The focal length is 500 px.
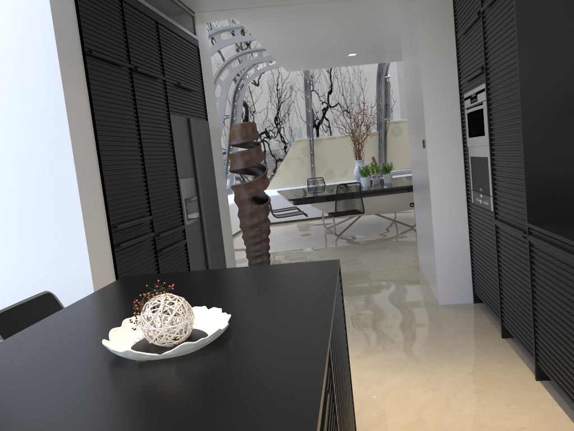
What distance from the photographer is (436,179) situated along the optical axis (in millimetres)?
3970

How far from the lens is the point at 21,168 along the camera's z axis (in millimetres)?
2826

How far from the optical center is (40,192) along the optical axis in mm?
2825

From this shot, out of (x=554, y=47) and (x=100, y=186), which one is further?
(x=100, y=186)

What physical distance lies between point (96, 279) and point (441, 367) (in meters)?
2.09

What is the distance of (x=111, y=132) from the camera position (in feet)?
10.5

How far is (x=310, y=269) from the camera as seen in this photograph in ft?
6.70

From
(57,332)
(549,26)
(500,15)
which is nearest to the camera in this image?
(57,332)

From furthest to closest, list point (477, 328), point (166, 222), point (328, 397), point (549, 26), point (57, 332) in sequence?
point (166, 222) → point (477, 328) → point (549, 26) → point (57, 332) → point (328, 397)

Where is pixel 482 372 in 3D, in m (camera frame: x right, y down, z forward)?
(1.11, 0.89, 2.83)

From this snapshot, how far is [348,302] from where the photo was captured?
443 centimetres

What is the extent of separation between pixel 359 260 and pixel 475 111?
9.98ft

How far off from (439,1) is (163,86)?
2.28m

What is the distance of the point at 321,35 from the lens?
258 inches

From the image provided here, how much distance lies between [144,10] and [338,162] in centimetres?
745

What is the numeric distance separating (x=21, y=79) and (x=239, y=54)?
614 cm

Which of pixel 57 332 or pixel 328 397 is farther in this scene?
pixel 57 332

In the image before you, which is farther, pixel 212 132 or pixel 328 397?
pixel 212 132

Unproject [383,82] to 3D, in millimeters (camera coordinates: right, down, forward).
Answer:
(1972, -2715, 10139)

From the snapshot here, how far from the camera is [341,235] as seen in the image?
8.16 metres

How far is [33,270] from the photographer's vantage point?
9.50 ft

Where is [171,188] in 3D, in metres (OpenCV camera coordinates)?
(-0.95, -0.22, 4.08)

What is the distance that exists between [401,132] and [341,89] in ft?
5.42
